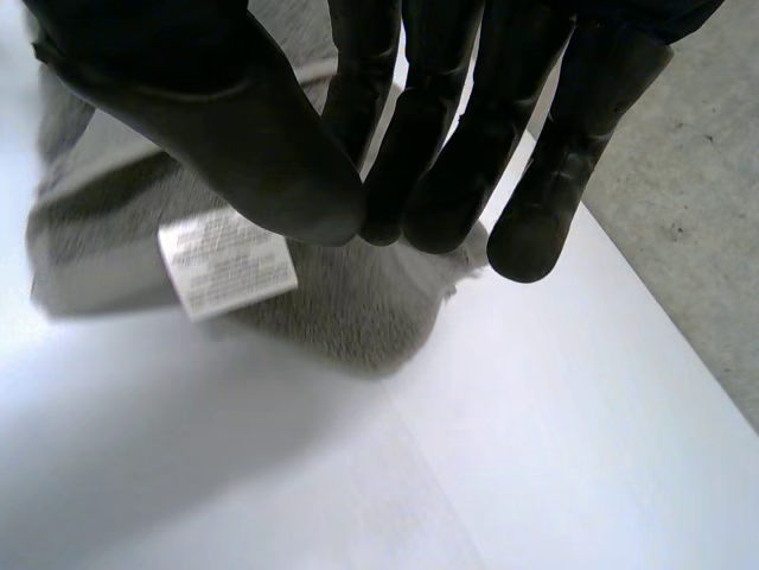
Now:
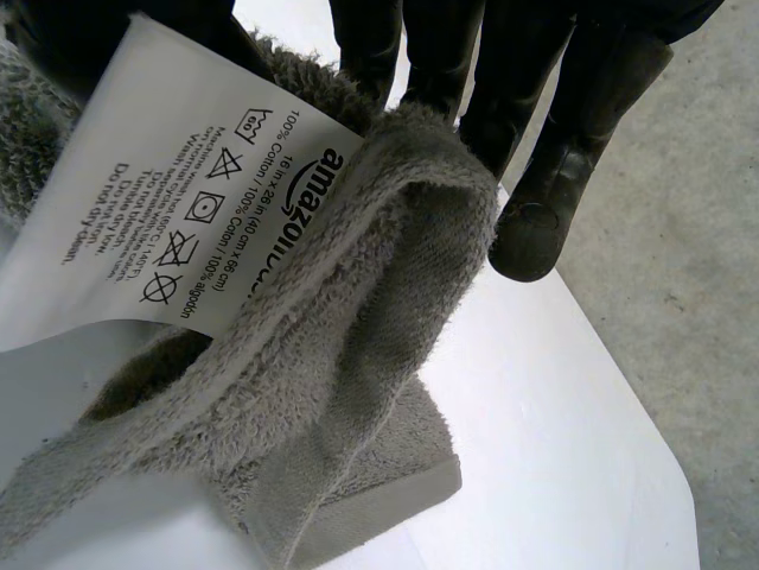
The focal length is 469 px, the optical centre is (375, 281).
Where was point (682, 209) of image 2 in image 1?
out of view
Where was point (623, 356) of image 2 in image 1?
[754, 412]
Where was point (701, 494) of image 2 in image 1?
out of view
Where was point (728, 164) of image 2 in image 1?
out of view
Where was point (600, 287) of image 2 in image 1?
[722, 336]
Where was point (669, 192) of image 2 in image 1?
out of view
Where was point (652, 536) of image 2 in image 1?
out of view
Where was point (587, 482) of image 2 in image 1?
out of view
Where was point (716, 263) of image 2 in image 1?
out of view
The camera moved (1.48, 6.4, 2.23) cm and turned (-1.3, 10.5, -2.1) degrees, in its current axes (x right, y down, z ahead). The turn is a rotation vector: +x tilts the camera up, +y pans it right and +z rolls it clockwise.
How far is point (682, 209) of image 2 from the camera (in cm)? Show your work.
Match in image 1: out of view, so can't triangulate
Depth by eye ≈ 59.6 cm
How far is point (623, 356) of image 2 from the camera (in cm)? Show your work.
Match in image 1: (754, 412)
Lens distortion: small
Without the rotation = (754, 412) rotated by (1.3, -10.5, 2.1) degrees = (623, 397)
Disparity in y = 397 - 356 = 41 px
Pixels from centre = 397 - 281 = 116 px
Depth = (focal length · move down - pixels from centre · move ahead) / disparity = (469 · 6.4 - 116 · 2.23) / 41 = (3001.6 - 258.68) / 41 = 2742.92 / 41 = 66.9 cm
